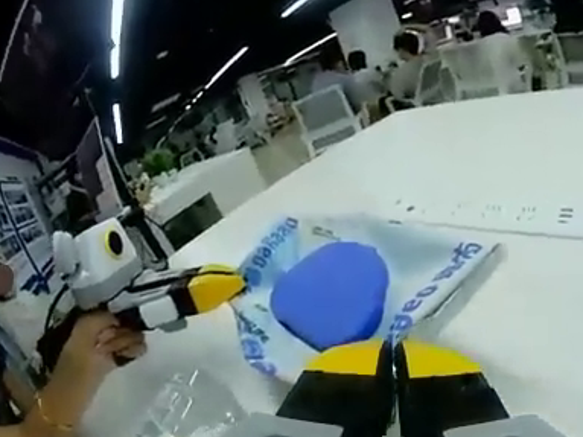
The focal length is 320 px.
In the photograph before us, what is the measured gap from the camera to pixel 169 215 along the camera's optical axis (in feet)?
6.38

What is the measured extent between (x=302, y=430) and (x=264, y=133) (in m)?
5.33

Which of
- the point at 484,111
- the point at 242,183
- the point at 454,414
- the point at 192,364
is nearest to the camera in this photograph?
the point at 454,414

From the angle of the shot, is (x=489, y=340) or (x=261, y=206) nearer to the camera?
(x=489, y=340)

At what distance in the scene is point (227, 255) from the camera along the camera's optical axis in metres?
0.59

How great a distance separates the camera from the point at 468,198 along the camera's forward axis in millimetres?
370

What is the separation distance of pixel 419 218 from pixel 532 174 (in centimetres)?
17.0

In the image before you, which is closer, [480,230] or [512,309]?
[512,309]

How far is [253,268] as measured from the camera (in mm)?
296

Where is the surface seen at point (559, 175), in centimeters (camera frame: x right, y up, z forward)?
(33.0, 5.1, 29.8)

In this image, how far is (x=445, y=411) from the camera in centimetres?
6.1

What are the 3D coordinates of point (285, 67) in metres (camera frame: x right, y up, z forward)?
(-0.205, 2.366, 4.774)

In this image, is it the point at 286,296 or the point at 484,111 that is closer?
the point at 286,296

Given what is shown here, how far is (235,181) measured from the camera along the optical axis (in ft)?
7.02

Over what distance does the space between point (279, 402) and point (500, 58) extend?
245.9 centimetres

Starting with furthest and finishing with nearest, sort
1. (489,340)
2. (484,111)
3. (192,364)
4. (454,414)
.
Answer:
1. (484,111)
2. (192,364)
3. (489,340)
4. (454,414)

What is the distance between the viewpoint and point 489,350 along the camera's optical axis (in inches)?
7.05

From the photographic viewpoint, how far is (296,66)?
186.77 inches

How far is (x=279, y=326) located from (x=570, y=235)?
0.27m

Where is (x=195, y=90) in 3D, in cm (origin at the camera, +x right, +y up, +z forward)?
(-178.4, 212.0, 515.2)

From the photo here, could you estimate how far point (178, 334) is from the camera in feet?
1.38

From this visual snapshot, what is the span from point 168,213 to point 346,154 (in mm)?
1426

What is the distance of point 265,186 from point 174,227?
704 mm
